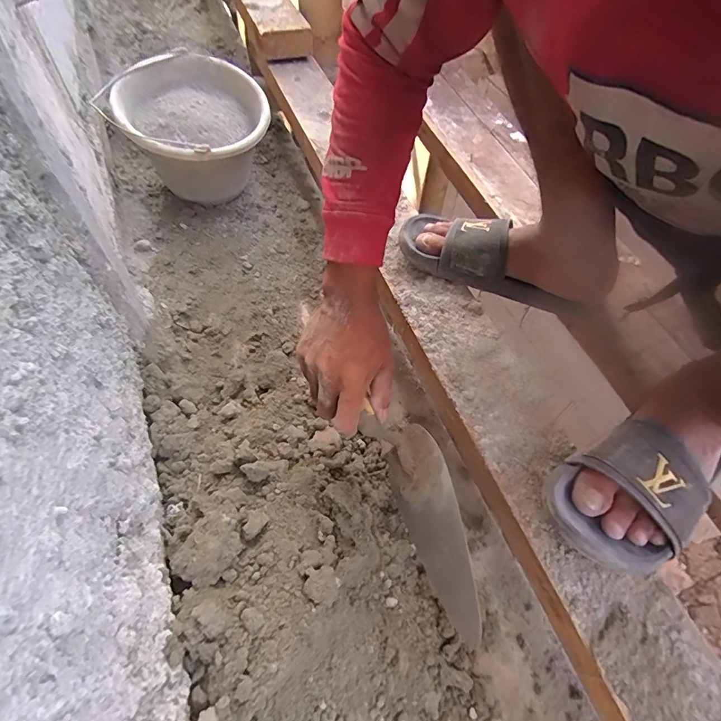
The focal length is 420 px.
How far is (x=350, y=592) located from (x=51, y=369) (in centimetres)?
32.6

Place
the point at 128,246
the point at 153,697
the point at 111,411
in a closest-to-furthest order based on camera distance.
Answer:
the point at 153,697 → the point at 111,411 → the point at 128,246

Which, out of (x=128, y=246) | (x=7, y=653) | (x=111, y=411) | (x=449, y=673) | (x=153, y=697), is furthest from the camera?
(x=128, y=246)

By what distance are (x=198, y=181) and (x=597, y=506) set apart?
860mm

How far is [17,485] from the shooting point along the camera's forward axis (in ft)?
0.728

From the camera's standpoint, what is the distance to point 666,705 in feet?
1.056

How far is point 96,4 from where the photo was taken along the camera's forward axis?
1.156 m

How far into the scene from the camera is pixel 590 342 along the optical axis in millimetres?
538

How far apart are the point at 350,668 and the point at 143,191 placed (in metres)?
0.813

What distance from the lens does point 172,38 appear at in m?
1.196

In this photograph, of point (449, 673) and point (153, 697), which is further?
point (449, 673)

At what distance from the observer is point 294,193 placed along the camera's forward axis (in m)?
0.874

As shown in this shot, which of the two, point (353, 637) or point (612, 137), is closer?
point (612, 137)

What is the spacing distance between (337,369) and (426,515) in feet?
0.524

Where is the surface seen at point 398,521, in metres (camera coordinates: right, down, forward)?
(0.045, 0.192, 0.504)

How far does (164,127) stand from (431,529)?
72.0 centimetres

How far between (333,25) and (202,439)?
2.649ft

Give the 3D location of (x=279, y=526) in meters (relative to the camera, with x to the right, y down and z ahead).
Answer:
(-0.081, 0.166, 0.423)

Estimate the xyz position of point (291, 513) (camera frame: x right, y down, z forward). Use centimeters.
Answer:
(-7.2, 16.0, 44.1)

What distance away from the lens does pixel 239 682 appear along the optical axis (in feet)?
1.066

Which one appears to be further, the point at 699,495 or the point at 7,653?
the point at 699,495

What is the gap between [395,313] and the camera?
1.768 ft

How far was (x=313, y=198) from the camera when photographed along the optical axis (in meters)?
0.879
